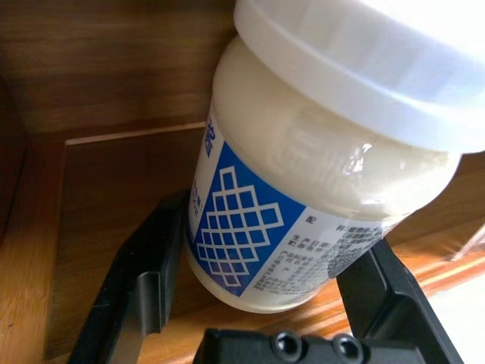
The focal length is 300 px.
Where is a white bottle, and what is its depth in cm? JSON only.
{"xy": [339, 127], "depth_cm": 5.3}
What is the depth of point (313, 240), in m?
0.065
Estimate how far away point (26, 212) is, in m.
0.135
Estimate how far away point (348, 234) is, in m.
0.063
